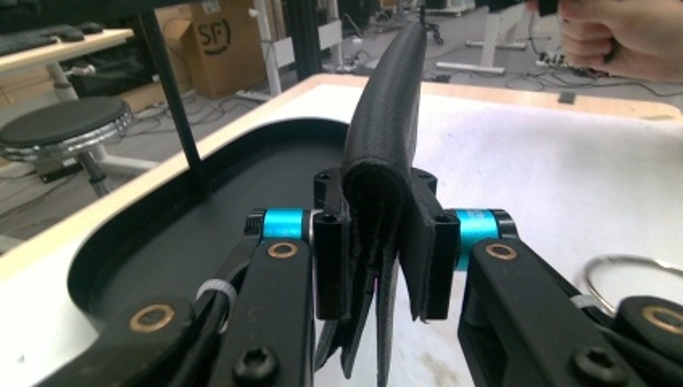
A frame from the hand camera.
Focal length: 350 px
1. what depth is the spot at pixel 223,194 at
35.5cm.
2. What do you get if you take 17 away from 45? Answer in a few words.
28
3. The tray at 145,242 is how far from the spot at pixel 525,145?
39.7cm.
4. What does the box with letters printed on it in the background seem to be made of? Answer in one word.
Cardboard
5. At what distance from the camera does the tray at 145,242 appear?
30.2cm.
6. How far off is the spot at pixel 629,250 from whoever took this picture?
25.4cm.
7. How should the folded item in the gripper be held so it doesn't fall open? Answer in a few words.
Gently pinched with both sides together
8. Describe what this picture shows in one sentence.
A robot gripper holds a folded, dark, leathery item over a white-topped table, with a black tray, a metal ring, a stool and a person's hand also in view.
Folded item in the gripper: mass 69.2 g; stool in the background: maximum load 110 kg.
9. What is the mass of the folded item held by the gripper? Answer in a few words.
69.2 g
